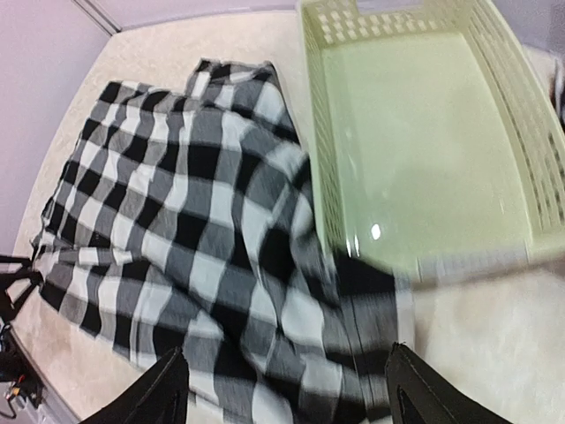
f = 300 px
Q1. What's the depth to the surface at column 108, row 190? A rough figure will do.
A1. 15 in

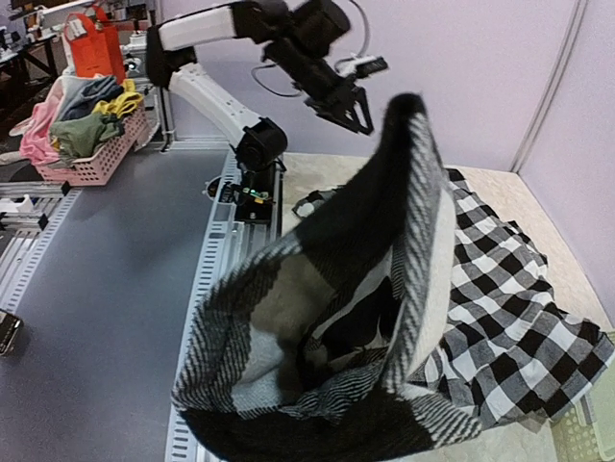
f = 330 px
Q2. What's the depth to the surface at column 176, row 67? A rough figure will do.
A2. 21 in

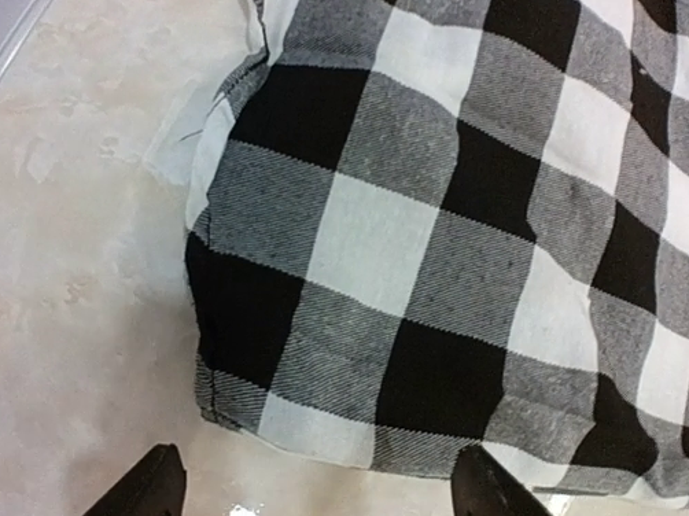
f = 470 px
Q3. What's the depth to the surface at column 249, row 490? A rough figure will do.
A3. 6 in

